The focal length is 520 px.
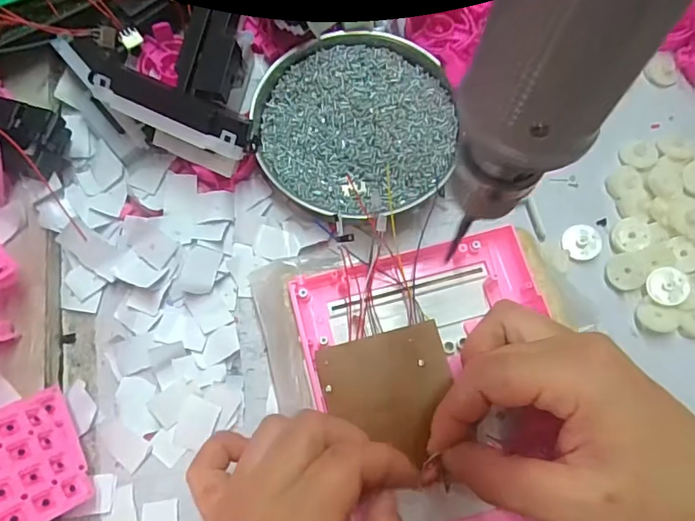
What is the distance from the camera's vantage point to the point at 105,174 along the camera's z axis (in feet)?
1.128

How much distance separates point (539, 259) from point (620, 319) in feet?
0.239

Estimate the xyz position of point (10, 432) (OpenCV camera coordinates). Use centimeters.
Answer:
(-17.1, 8.7, 26.3)

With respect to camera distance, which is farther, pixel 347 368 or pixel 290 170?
pixel 290 170

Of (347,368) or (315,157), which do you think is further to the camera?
(315,157)

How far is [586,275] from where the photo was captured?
32.6 cm

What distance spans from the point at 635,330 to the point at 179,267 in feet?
0.933

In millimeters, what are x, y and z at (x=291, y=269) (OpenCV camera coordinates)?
(-33, 5, 303)

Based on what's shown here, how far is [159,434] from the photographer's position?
302 mm

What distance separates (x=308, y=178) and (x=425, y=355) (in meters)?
0.139

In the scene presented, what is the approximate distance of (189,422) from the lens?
30.0 cm

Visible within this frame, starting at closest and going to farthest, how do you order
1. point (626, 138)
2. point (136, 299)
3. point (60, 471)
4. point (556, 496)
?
point (556, 496) < point (60, 471) < point (136, 299) < point (626, 138)

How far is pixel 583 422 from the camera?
0.192m

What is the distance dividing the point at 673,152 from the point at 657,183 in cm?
3.0

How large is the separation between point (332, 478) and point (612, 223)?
24.8 centimetres

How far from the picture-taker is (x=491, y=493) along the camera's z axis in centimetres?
20.9

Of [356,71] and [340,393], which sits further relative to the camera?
[356,71]

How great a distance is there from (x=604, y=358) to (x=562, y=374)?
0.017m

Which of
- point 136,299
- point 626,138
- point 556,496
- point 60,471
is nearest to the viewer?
point 556,496

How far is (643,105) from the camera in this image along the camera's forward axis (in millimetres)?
362

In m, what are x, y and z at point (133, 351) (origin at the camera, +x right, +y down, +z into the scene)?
(-0.128, 0.054, 0.309)

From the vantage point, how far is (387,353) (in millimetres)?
277

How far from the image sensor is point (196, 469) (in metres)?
0.242
